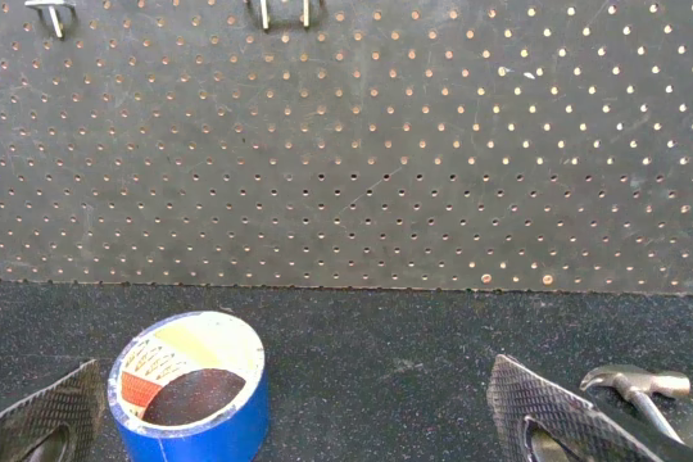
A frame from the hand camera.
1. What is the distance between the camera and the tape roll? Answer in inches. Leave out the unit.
11.6
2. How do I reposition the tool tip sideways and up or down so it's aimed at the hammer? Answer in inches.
right by 8.2 and down by 5.2
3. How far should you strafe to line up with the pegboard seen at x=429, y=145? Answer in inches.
right by 3.7
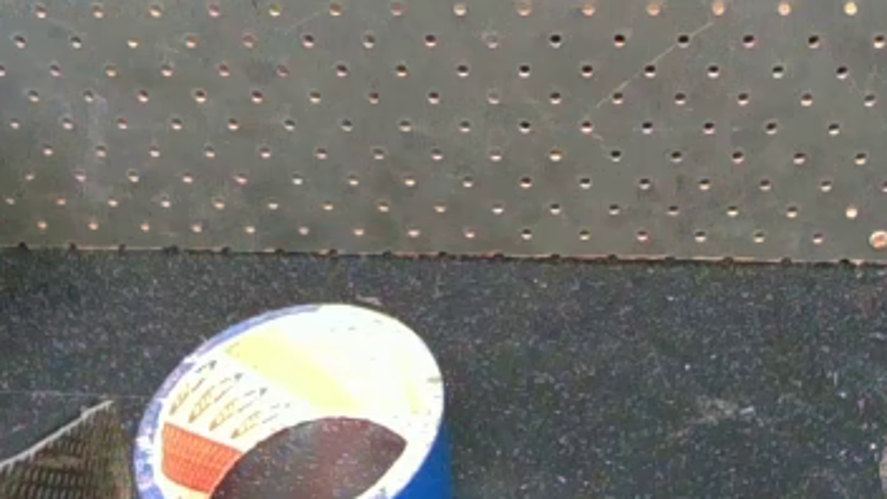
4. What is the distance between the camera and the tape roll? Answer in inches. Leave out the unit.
11.7
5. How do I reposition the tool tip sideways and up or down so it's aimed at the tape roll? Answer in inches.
left by 3.2 and down by 6.1
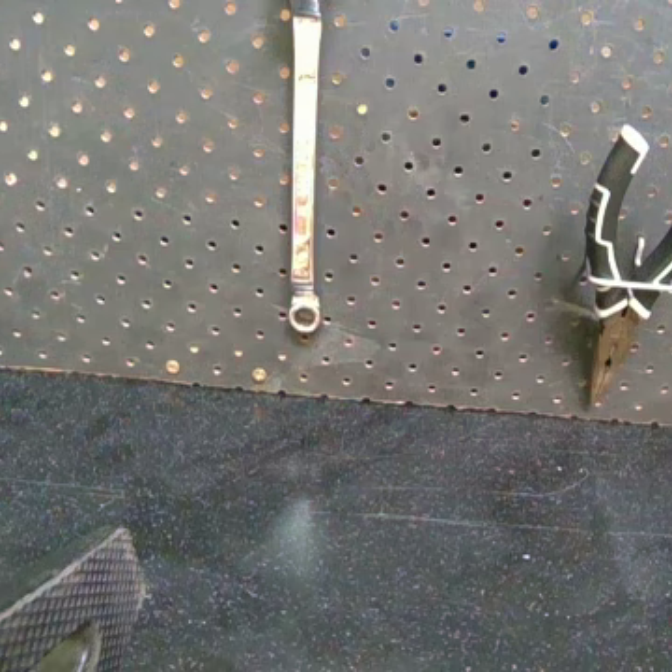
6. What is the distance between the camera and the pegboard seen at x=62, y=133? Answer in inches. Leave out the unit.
12.3
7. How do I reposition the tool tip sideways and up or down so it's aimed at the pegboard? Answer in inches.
left by 7.9 and up by 1.2
